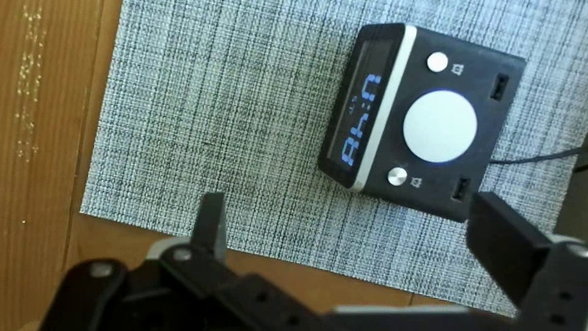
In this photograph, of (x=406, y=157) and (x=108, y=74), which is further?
(x=108, y=74)

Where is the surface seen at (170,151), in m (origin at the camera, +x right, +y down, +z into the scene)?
(-0.086, -0.010, 0.310)

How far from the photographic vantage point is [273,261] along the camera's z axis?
332mm

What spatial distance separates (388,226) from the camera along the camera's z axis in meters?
0.33

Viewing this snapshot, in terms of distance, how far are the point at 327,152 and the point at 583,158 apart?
0.18 meters

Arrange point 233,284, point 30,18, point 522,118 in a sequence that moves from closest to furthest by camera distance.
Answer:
point 233,284, point 30,18, point 522,118

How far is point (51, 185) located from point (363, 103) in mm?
223

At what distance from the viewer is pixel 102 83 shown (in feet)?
0.98

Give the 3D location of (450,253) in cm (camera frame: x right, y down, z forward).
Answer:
(11.2, 6.3, 33.6)

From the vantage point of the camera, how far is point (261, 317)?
0.09m

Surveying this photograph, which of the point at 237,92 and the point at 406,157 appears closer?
the point at 406,157

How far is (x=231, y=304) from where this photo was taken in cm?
8.9

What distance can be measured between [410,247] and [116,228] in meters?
0.21

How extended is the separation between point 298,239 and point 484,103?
15.4cm

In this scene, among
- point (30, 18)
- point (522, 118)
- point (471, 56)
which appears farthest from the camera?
point (522, 118)

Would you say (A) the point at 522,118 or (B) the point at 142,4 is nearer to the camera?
(B) the point at 142,4

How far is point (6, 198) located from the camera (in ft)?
1.03

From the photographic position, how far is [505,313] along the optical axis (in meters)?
0.35

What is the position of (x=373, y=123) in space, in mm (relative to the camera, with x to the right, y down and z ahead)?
(42, -22, 242)

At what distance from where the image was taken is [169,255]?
11.3cm

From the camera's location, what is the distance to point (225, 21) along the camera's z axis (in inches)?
11.60

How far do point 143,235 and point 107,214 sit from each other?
0.03m

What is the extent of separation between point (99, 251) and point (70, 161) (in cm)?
7.0
